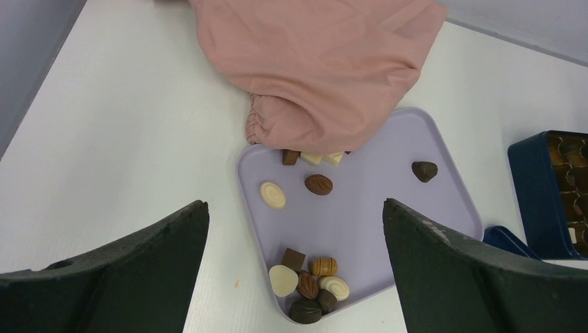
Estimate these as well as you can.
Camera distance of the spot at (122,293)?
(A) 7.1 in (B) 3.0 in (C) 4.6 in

(B)

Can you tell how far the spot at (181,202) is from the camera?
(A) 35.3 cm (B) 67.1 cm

(A)

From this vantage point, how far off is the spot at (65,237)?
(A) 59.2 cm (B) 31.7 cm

(B)

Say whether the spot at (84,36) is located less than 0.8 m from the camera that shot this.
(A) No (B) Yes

(B)

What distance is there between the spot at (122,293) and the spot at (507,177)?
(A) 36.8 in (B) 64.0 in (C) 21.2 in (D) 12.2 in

(C)

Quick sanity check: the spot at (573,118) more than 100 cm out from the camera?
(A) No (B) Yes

(A)

